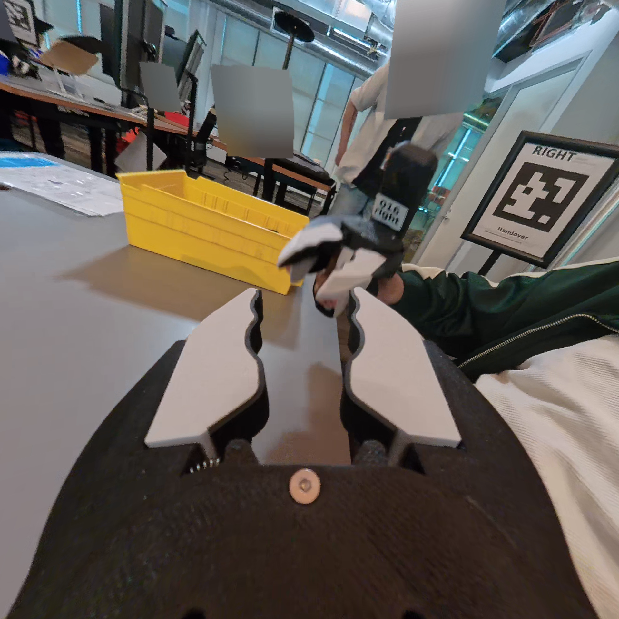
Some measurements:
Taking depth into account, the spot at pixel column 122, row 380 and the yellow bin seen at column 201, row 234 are 24.9 centimeters apart.
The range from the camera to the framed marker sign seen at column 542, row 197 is 72.7 centimeters.
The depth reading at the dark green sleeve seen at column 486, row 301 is 42.0 centimeters.
